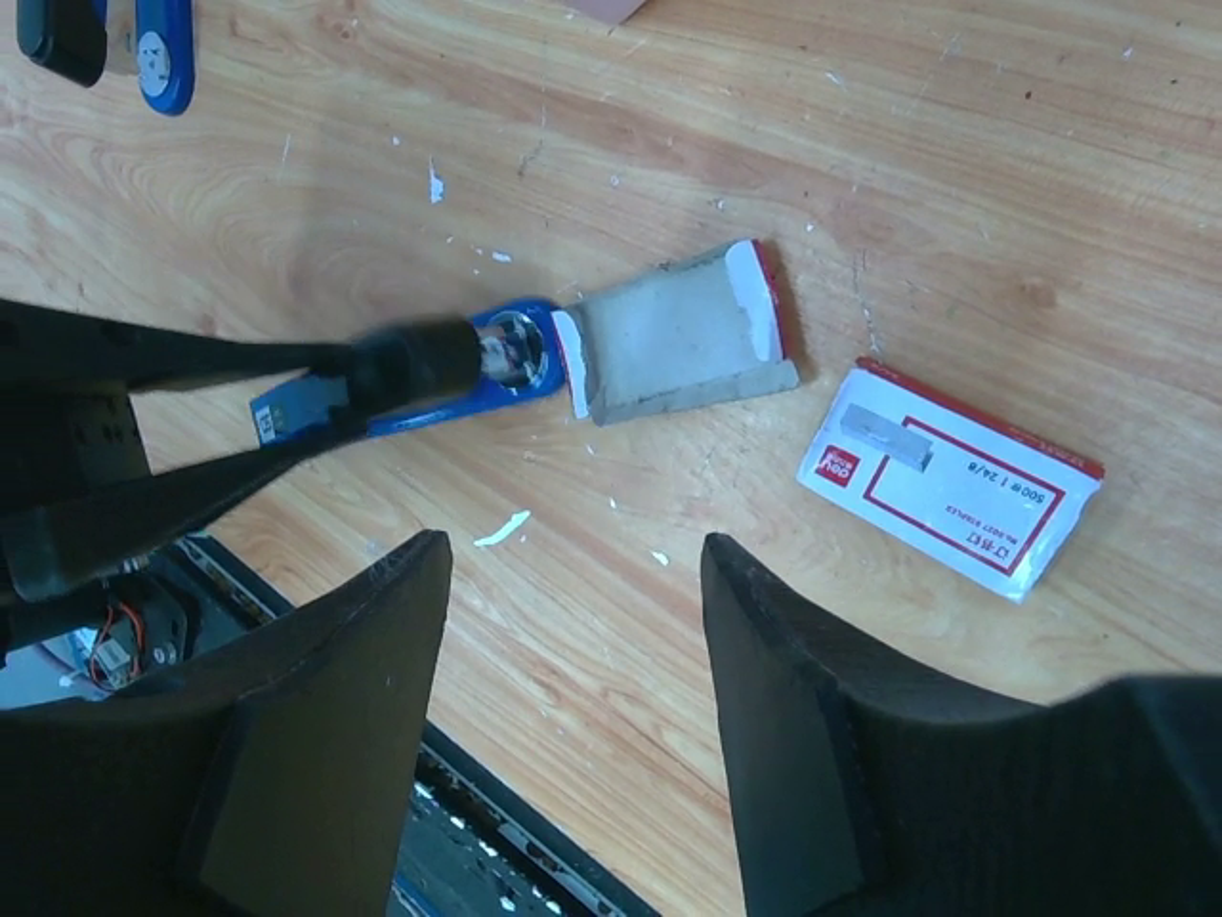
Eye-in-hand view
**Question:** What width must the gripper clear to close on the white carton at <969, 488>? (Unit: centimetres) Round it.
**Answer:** approx. 4cm

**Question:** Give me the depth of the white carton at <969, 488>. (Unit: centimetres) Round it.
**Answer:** approx. 20cm

